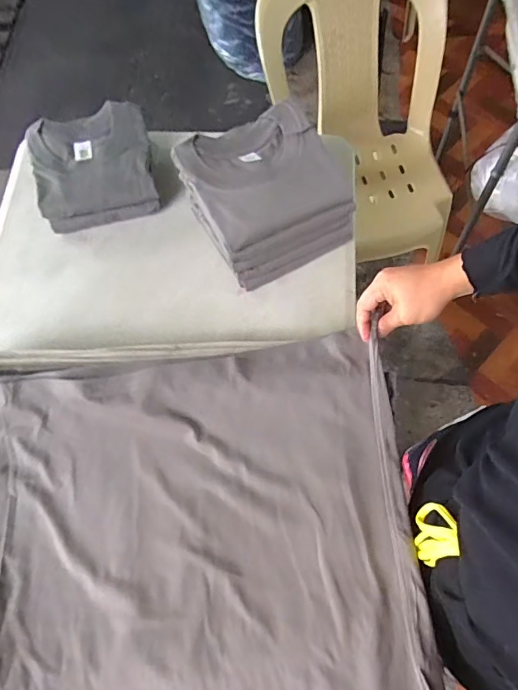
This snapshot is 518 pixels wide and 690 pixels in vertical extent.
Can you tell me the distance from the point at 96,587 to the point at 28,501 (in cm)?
14.2

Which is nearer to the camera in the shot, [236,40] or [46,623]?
[46,623]

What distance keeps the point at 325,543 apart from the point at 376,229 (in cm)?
87.4

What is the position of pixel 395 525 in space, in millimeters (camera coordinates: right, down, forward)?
(162, 214, 491)

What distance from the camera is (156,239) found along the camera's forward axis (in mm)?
764

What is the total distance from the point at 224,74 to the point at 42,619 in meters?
2.262

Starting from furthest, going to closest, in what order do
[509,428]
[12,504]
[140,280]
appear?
[140,280] > [12,504] > [509,428]

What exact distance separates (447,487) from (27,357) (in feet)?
1.823

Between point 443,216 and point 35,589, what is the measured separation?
1.124 m

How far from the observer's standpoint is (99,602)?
510 millimetres

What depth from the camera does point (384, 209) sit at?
1182mm

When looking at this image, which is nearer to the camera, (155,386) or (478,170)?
(155,386)

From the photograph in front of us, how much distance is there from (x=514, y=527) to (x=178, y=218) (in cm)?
67.7

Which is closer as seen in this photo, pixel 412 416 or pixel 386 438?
pixel 386 438

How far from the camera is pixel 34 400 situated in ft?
1.942

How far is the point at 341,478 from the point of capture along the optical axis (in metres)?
0.531

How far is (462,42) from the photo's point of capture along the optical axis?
2.094 metres

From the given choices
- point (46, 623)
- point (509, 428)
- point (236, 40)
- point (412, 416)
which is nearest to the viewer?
point (509, 428)

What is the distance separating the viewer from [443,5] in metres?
1.041

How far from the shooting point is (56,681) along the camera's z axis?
0.478 m

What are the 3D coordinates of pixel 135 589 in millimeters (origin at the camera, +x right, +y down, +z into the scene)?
(-137, 281, 510)

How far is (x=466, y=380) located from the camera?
4.640ft

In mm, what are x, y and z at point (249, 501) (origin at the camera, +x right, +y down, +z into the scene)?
(-8, 195, 540)
